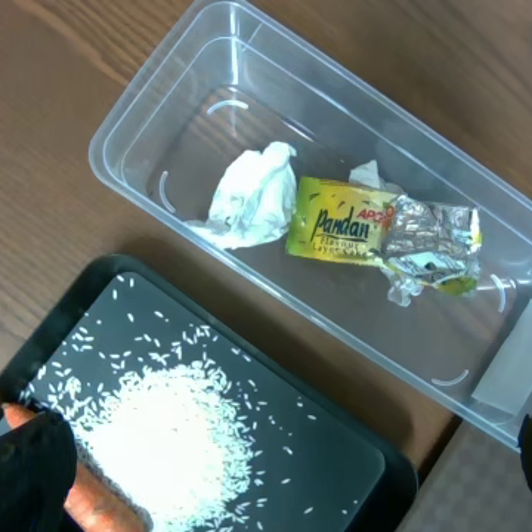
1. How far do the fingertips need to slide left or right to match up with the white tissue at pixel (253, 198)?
left 2.8cm
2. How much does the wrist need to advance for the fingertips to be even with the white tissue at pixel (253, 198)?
24.2cm
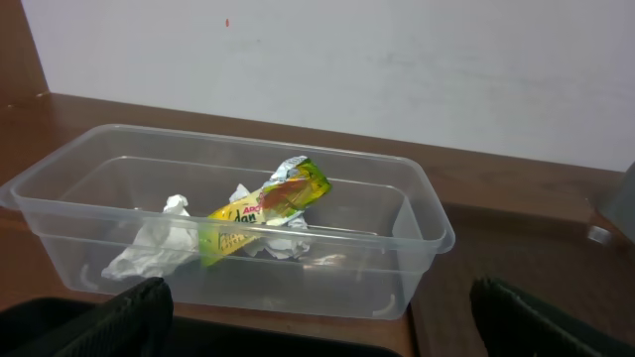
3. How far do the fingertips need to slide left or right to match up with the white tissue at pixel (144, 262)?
left 13.3cm
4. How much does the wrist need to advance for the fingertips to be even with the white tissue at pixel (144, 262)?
12.0cm
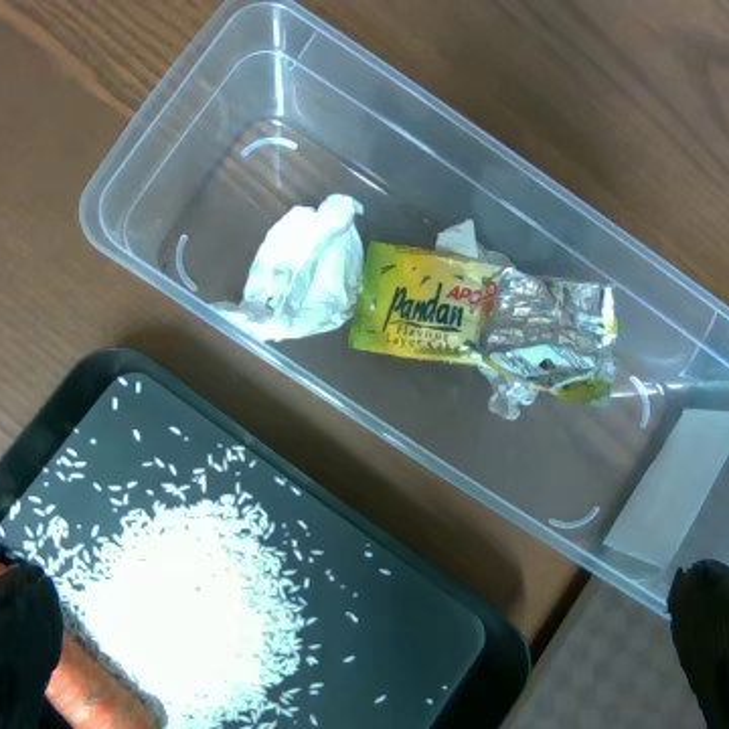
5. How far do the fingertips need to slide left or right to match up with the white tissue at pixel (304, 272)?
left 2.8cm
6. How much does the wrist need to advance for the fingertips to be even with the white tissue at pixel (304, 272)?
24.2cm
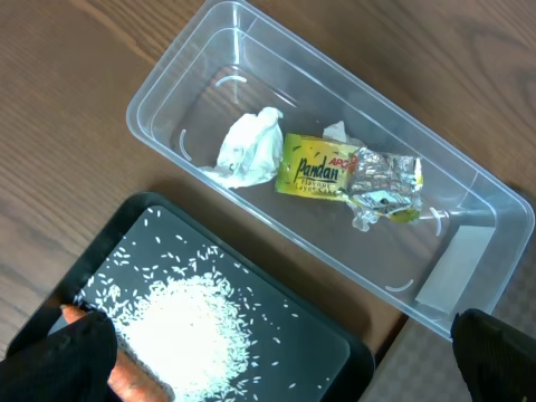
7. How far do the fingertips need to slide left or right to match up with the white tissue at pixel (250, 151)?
left 2.8cm
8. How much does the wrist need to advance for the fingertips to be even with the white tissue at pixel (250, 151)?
24.1cm
